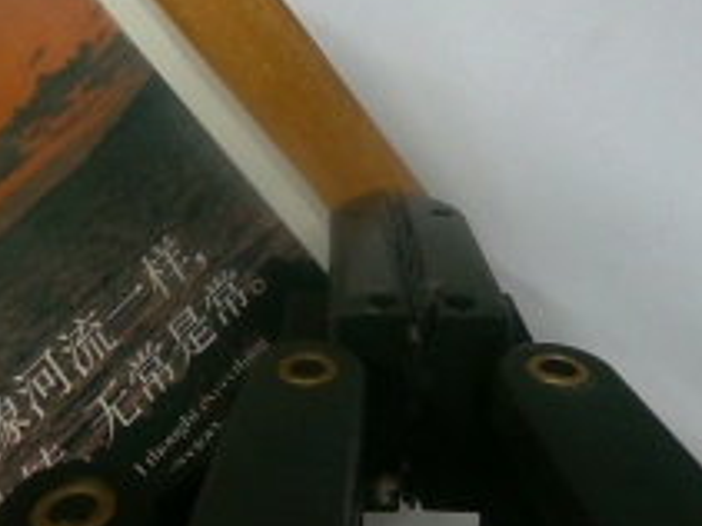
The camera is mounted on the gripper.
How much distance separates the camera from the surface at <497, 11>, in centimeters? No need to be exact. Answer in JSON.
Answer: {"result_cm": 17}
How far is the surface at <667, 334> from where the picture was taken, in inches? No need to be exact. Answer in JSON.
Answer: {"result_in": 5}
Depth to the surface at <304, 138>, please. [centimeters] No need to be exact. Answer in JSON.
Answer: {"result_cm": 11}
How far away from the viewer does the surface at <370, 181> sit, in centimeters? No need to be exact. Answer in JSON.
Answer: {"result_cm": 12}
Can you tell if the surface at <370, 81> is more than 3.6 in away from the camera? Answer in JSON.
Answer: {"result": true}
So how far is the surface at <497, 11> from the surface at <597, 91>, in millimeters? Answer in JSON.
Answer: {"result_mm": 31}
